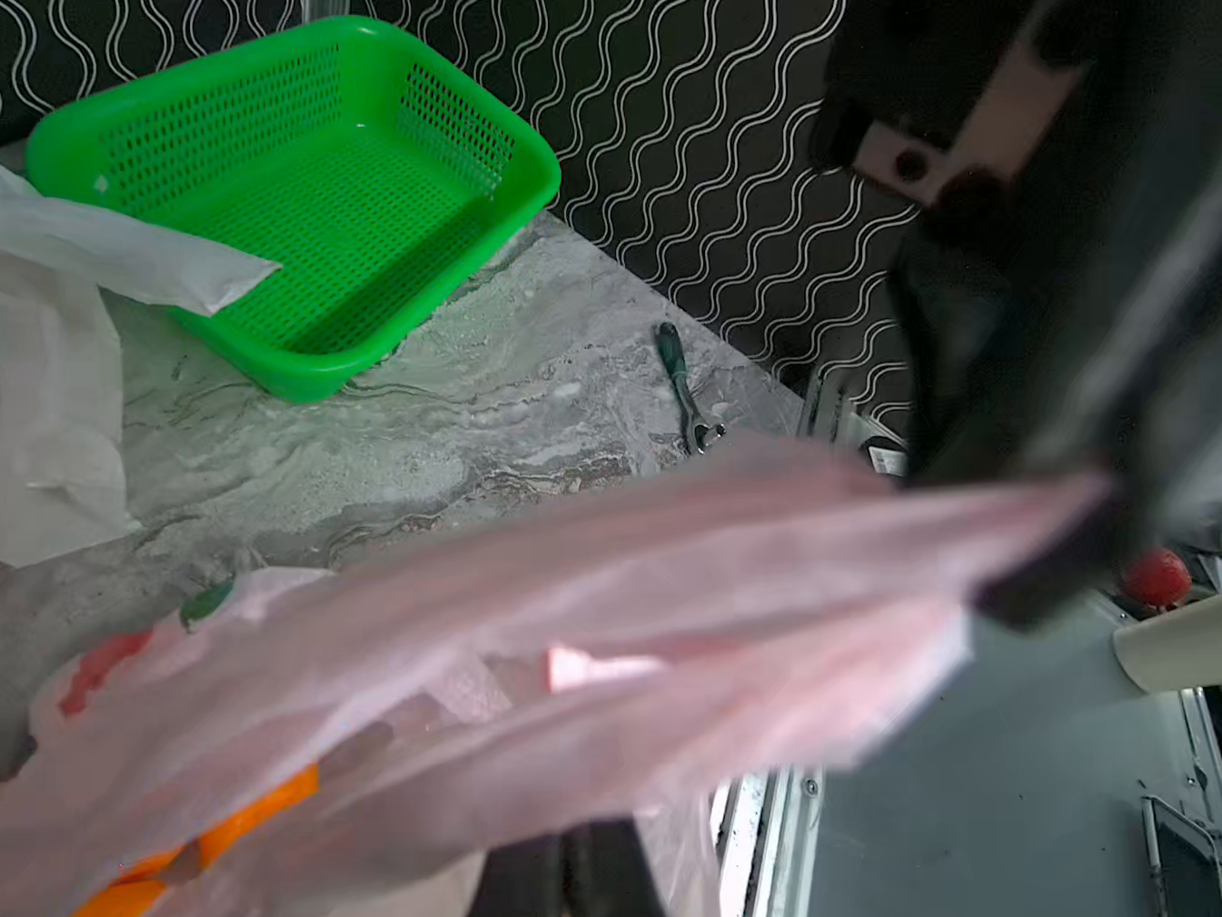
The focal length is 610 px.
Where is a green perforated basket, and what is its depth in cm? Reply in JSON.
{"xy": [302, 193], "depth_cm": 58.3}
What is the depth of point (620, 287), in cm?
70.7
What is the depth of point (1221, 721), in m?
0.961
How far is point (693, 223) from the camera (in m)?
0.715
